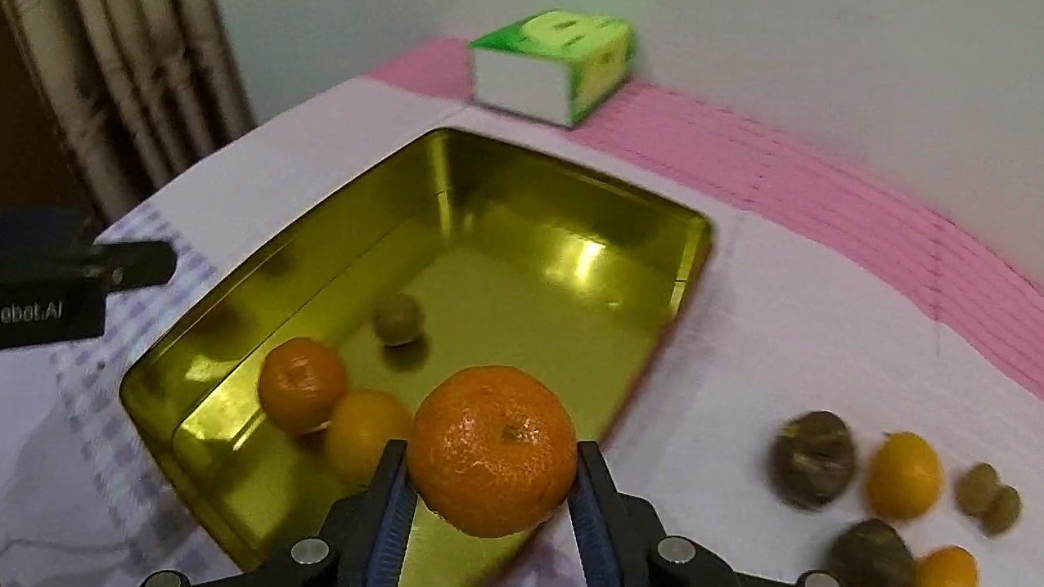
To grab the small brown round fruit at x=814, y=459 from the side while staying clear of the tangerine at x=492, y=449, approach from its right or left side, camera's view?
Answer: Right
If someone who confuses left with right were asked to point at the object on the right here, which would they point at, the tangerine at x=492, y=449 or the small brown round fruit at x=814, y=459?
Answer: The tangerine
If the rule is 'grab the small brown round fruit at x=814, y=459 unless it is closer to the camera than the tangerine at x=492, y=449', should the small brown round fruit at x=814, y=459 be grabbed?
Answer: Yes
